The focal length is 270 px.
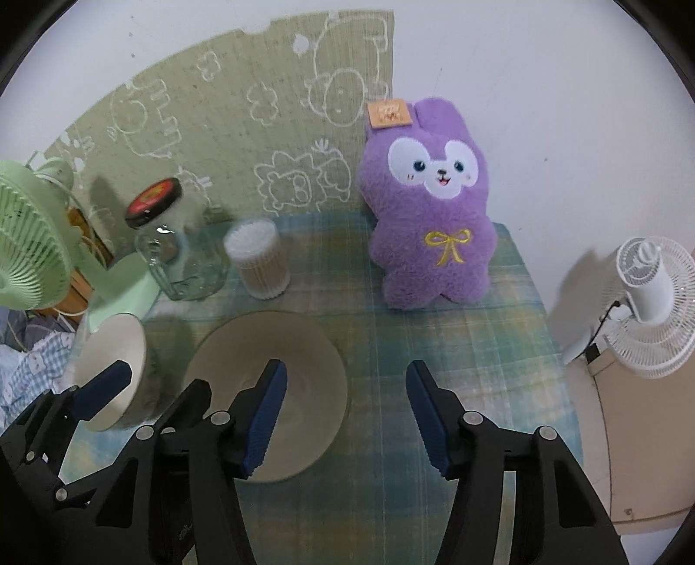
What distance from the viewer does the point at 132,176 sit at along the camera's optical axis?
277mm

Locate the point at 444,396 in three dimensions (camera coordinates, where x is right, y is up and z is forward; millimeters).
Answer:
(35, -36, 87)

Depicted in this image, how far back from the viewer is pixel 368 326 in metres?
0.261

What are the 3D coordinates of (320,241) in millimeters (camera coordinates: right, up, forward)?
(-33, 71, 337)

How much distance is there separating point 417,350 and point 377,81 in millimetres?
281

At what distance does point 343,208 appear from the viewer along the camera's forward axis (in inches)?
13.97

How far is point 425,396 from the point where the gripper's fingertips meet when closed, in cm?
4.8

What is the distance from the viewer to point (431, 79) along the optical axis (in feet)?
0.676

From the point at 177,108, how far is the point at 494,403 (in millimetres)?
468

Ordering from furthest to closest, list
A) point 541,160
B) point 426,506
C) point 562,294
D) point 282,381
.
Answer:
point 562,294
point 541,160
point 426,506
point 282,381

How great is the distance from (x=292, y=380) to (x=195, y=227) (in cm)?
18.8

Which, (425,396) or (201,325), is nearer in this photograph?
(425,396)

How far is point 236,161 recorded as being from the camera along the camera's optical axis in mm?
289

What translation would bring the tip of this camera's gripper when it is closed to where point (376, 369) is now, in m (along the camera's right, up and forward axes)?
(0.026, -0.028, 0.105)

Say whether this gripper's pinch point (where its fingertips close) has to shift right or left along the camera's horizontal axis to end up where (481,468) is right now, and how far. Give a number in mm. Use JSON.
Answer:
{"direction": "right", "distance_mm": 34}

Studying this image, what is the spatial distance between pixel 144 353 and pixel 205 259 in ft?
0.422

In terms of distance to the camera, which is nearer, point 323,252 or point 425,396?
point 425,396

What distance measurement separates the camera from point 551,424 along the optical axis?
0.178 meters

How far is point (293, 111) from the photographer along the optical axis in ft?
0.797

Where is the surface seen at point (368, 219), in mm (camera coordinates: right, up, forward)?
(30, 105, 349)

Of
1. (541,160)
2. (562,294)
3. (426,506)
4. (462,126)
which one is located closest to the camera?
(426,506)

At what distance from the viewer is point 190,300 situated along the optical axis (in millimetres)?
295

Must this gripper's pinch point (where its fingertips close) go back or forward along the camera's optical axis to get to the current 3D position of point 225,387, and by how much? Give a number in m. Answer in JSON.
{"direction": "forward", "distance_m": 0.057}

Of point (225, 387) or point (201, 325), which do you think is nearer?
point (225, 387)

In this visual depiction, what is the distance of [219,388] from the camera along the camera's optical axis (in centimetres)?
18.2

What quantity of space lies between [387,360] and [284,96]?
0.296 m

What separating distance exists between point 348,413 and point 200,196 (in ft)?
1.125
